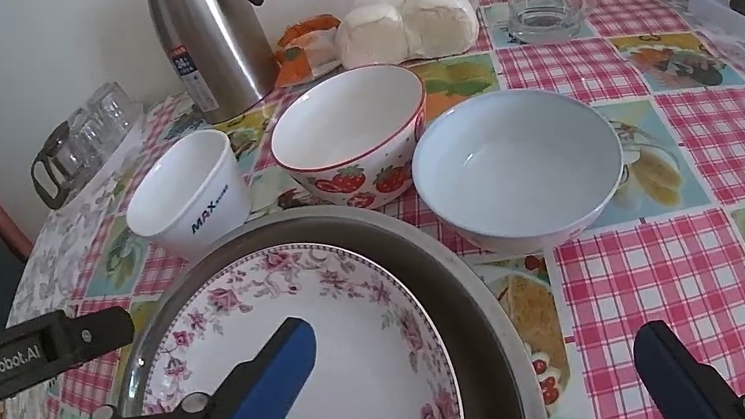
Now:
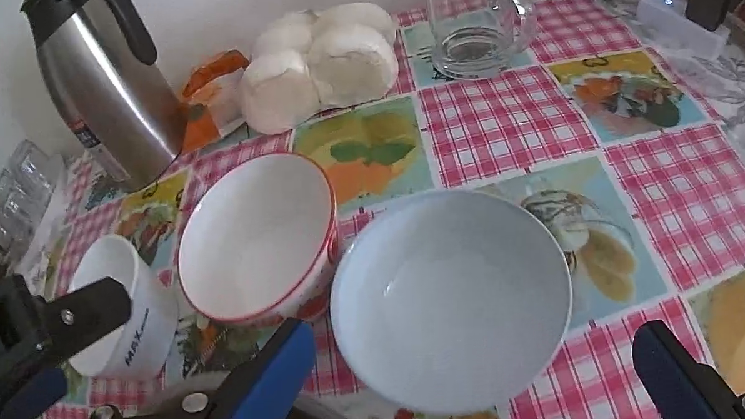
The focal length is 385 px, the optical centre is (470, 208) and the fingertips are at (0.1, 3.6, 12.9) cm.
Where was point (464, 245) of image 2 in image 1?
[535, 133]
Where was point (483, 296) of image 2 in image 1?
[548, 176]
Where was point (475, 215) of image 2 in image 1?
[548, 110]
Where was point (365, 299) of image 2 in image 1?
[446, 165]
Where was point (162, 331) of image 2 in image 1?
[238, 210]
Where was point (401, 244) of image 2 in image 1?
[481, 129]
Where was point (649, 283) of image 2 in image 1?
[694, 195]
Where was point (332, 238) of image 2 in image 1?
[419, 117]
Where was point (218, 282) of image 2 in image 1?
[308, 153]
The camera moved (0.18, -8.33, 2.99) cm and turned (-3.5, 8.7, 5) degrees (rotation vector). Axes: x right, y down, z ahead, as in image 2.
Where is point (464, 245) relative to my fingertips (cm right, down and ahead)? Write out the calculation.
In image 1: (535, 133)
Lens distortion: small
Without the rotation = (535, 133) rotated by (3.5, -8.7, -5) degrees = (469, 106)
Shift in y = 106 - 245 = -139 px
Pixels from centre = 106 - 208 = -102 px
Depth = (focal length × move down - pixels from centre × move ahead) / shift = (385 × (-8.33) - (-102) × 2.99) / (-139) = (-3207.05 - (-304.98)) / (-139) = -2902.07 / (-139) = 20.9 cm
Right of the camera = (x - centre x) × depth / focal length = (464 - 470) × 20.9 / 385 = -0.3 cm
Down from the camera = (y - centre y) × depth / focal length = (245 - 208) × 20.9 / 385 = 2.0 cm
Offset = (right, down, depth) - fingertips = (-0.3, 2.0, 20.9) - (0.1, 3.6, 12.9) = (-0.4, -1.6, 8.0) cm
If I closed now, would that point be between the fingertips? no
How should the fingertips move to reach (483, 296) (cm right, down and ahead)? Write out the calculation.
In image 1: (548, 176)
Lens distortion: small
Without the rotation = (548, 176) rotated by (3.5, -8.7, -5) degrees = (485, 149)
Shift in y = 149 - 296 = -147 px
Pixels from centre = 149 - 208 = -59 px
Depth = (focal length × move down - pixels from centre × move ahead) / shift = (385 × (-8.33) - (-59) × 2.99) / (-147) = (-3207.05 - (-176.41)) / (-147) = -3030.64 / (-147) = 20.6 cm
Right of the camera = (x - centre x) × depth / focal length = (483 - 470) × 20.6 / 385 = 0.7 cm
Down from the camera = (y - centre y) × depth / focal length = (296 - 208) × 20.6 / 385 = 4.7 cm
Offset = (right, down, depth) - fingertips = (0.7, 4.7, 20.6) - (0.1, 3.6, 12.9) = (0.6, 1.1, 7.7) cm
If I closed now, would that point be between the fingertips? no
